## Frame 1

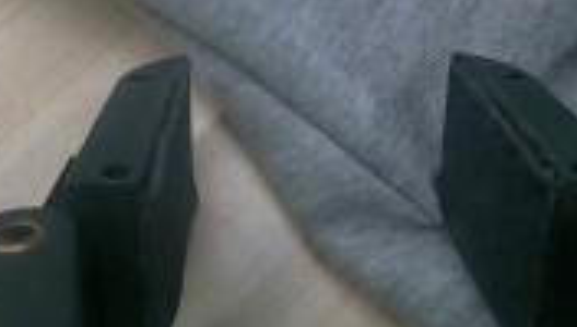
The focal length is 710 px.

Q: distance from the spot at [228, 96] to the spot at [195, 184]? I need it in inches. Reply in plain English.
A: Close to 0.6 inches.
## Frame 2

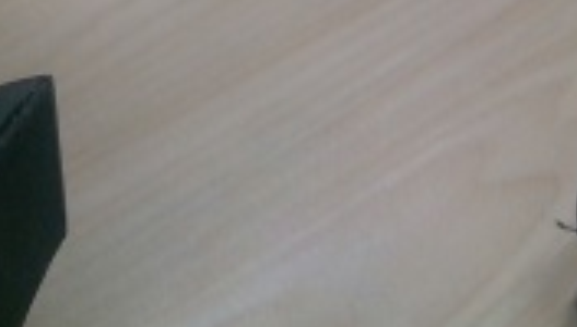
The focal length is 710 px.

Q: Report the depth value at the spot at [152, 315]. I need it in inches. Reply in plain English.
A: It's 7.6 inches away.
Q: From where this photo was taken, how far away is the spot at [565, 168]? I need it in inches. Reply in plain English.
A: The spot at [565, 168] sits about 8.7 inches away.
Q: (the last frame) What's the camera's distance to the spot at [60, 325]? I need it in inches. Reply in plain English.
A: 7.5 inches, roughly.
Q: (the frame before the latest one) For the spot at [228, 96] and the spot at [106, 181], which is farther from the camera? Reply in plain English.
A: I think the spot at [228, 96].
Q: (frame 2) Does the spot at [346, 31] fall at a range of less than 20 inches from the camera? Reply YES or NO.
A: YES
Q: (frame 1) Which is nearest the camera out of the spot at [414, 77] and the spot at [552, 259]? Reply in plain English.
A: The spot at [552, 259], by the look of it.
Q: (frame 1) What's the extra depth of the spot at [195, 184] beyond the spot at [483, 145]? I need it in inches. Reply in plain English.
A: The gap is 1.0 inches.
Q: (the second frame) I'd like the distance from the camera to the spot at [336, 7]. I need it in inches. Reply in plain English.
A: Approximately 9.5 inches.
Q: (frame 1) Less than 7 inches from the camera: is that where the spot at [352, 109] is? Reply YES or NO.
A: YES
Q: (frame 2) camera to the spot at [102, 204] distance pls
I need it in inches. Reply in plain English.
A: Roughly 8.0 inches.
